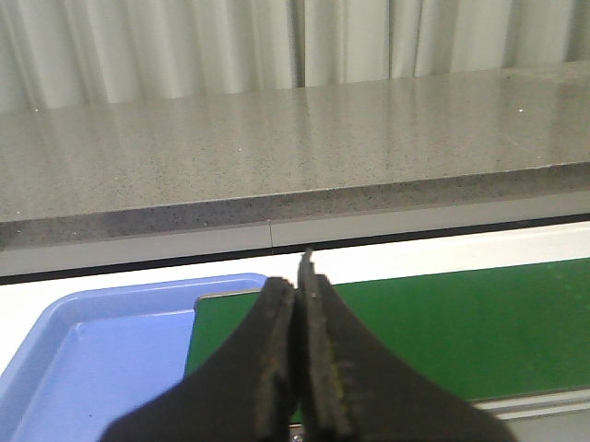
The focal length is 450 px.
1. Can the camera see the blue tray right now?
Yes
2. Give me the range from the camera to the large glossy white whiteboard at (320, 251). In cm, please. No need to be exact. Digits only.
No large glossy white whiteboard in this image
